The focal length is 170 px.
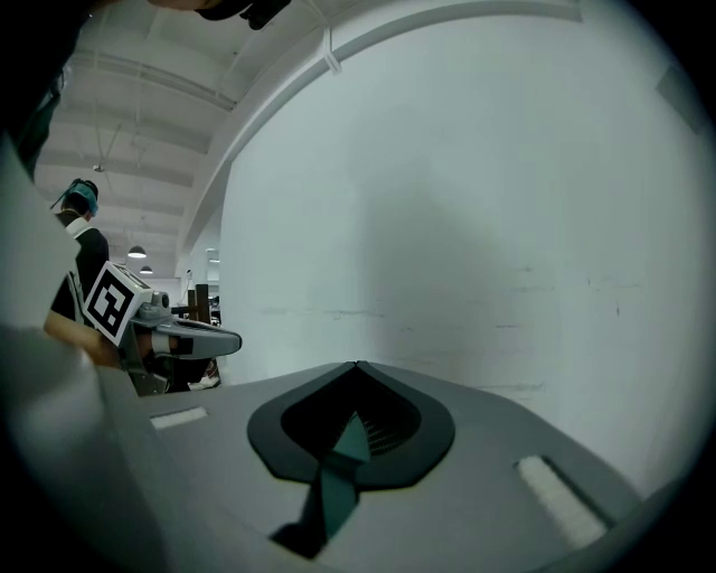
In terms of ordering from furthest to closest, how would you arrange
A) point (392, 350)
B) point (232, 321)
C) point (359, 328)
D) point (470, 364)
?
1. point (232, 321)
2. point (359, 328)
3. point (392, 350)
4. point (470, 364)

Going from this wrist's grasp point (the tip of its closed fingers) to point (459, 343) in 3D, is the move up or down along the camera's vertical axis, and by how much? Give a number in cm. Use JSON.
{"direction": "down", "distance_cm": 5.3}

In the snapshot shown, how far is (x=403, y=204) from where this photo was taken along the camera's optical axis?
0.312 m

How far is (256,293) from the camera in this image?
0.595 meters

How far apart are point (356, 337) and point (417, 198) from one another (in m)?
0.316

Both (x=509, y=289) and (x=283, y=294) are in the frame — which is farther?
(x=283, y=294)

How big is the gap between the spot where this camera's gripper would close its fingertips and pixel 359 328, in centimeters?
25.9

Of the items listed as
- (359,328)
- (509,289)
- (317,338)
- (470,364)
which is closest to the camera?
(509,289)

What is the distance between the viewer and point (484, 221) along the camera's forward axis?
23.9 cm

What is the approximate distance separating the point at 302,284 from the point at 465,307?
0.393 meters

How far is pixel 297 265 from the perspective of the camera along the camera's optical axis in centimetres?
46.8

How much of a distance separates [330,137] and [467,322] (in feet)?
1.958

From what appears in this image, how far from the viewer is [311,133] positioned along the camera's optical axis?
461 mm

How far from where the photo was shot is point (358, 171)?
0.364 m

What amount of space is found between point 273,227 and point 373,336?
490 millimetres

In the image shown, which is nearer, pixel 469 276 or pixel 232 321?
pixel 469 276

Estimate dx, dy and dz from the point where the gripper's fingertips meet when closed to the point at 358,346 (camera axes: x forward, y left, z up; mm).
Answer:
(255, -5, -90)

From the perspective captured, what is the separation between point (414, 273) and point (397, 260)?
0.042 m

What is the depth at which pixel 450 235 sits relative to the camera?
27.0 centimetres

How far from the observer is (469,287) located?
25.4 cm

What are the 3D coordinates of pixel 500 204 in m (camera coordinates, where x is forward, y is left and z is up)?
(0.222, -0.239, 0.133)

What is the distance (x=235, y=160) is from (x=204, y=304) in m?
1.613

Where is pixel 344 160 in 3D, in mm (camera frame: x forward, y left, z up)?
(387, 41, 319)

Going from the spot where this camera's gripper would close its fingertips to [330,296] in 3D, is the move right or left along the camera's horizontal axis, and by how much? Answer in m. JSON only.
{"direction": "left", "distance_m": 0.063}

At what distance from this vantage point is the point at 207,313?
1.572 meters

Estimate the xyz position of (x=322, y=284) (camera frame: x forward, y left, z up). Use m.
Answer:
(0.416, 0.092, -0.006)

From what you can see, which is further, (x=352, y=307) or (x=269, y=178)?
(x=269, y=178)
